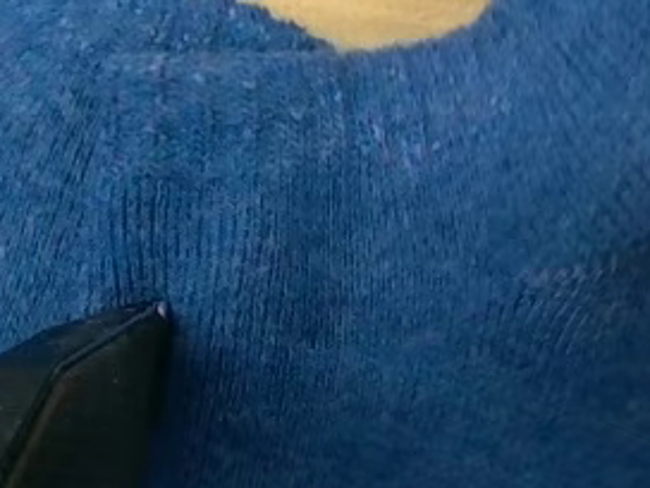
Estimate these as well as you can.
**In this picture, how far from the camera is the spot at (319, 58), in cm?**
10.7

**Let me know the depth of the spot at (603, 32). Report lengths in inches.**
3.8

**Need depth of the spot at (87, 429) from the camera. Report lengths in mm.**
79

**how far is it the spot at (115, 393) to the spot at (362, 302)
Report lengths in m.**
0.027

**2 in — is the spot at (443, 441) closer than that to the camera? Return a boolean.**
false

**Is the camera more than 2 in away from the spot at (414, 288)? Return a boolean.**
true

